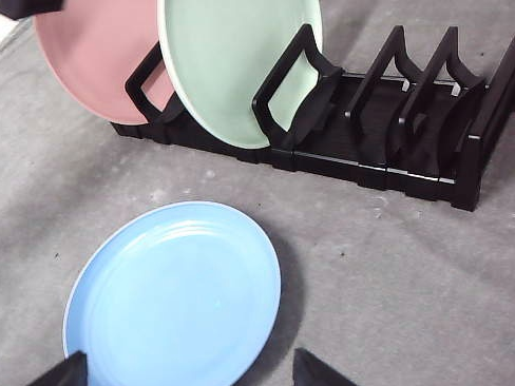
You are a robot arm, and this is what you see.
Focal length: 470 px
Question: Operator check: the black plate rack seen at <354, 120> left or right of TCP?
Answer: right

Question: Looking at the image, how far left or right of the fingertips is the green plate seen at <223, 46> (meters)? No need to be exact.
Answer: right 0.03 metres

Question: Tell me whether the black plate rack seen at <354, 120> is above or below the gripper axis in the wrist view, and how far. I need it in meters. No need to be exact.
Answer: up 0.03 metres

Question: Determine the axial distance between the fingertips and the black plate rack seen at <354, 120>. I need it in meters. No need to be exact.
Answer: 0.27 metres

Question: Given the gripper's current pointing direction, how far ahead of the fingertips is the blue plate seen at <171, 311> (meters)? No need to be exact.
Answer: 0.26 metres

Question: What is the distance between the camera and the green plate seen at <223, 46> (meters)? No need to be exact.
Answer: 0.42 metres

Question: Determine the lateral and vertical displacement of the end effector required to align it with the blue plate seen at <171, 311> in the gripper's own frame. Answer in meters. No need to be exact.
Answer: left 0.01 metres, then down 0.13 metres

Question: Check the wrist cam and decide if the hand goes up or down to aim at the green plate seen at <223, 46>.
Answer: up

